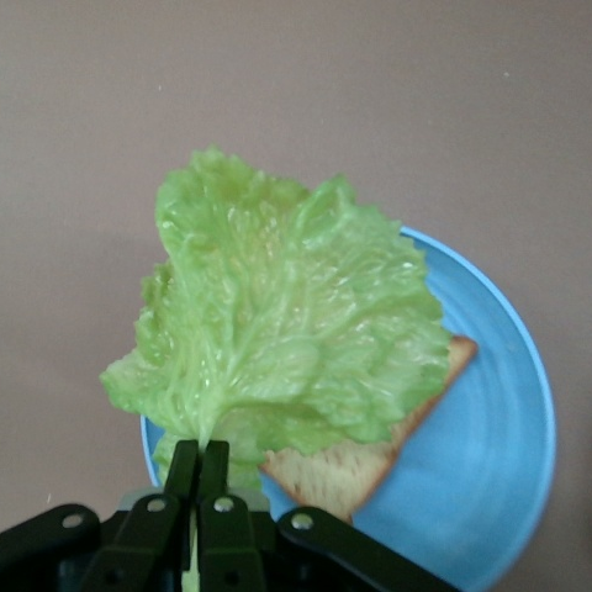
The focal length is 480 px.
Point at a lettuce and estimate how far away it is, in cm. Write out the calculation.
Location: (289, 329)
Opposite edges: (143, 297), (447, 367)
Span in pixels = √((447 - 143)² + (367 - 297)²) = 312 px
Physical span ≈ 10.1 cm
Distance from the camera = focal length · physical span / span in pixels = 480 · 10.1 / 312 = 15.5 cm
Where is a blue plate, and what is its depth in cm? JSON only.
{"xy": [459, 505], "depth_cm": 22.5}
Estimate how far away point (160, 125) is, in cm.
31.1
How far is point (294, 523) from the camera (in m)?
0.11
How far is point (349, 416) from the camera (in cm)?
14.8
